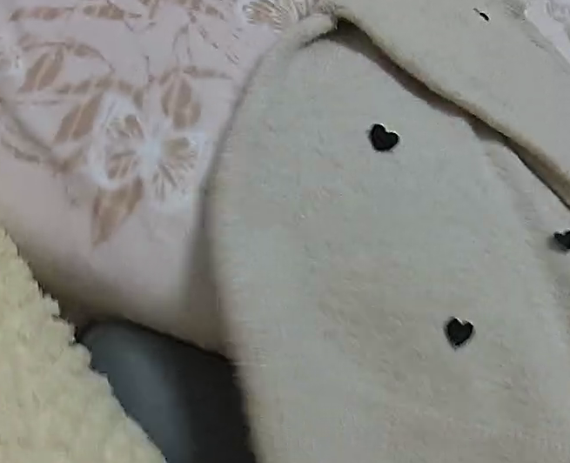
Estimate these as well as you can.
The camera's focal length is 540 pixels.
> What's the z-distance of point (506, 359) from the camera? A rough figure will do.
32 cm
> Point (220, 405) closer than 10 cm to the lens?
No
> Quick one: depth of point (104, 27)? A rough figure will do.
30 cm
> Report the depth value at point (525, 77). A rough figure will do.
47 cm
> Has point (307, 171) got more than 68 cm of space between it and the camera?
No
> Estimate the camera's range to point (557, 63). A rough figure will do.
54 cm
